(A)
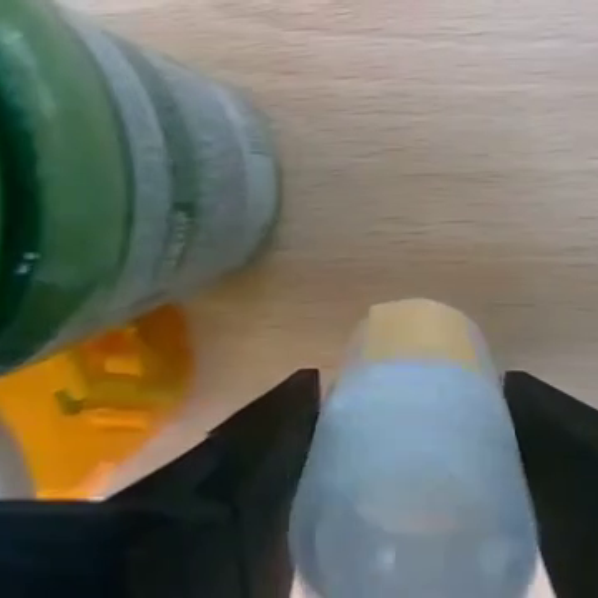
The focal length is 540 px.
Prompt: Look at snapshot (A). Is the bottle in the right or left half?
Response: right

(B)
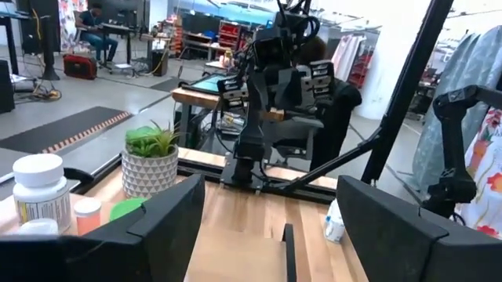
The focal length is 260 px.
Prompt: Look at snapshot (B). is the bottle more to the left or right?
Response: left

